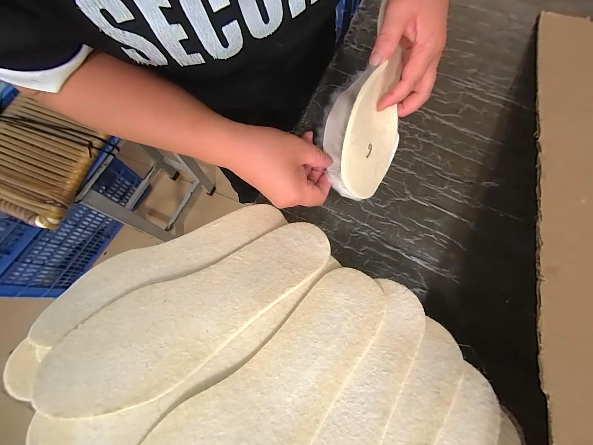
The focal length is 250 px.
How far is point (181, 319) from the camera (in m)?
0.229
